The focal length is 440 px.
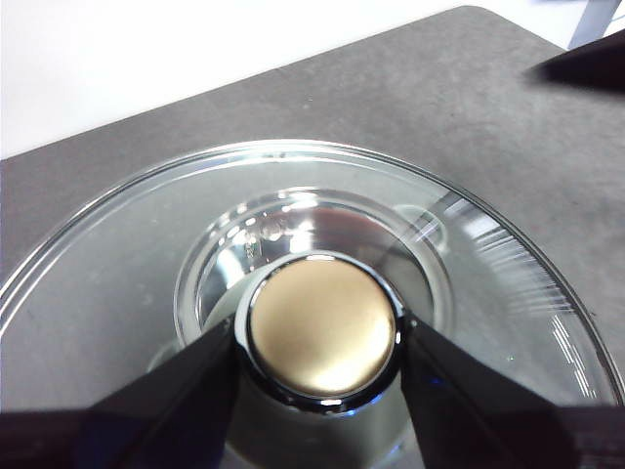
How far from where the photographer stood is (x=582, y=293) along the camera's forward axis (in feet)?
1.829

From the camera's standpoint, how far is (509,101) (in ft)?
2.724

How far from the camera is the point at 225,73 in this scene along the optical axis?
2.694ft

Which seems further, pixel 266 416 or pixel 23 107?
pixel 23 107

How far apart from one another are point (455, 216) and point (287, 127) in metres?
0.572

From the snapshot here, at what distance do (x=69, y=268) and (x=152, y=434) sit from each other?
0.152 meters

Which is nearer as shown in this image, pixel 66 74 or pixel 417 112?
pixel 66 74

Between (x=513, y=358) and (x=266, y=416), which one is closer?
(x=266, y=416)

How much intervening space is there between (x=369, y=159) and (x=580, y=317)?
4.76 inches

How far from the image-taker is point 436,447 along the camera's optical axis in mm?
104

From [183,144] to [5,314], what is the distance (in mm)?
570

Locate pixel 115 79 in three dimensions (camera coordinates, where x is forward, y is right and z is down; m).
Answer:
(0.706, -0.323, -0.246)

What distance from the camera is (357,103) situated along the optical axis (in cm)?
81.3

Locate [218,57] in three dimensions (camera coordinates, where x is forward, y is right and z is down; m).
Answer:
(0.790, -0.180, -0.315)

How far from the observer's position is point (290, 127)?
75.8 cm

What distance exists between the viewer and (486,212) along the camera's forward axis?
219 millimetres

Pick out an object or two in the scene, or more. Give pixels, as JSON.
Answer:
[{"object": "glass lid", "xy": [118, 284]}]

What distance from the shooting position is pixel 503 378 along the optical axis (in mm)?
90
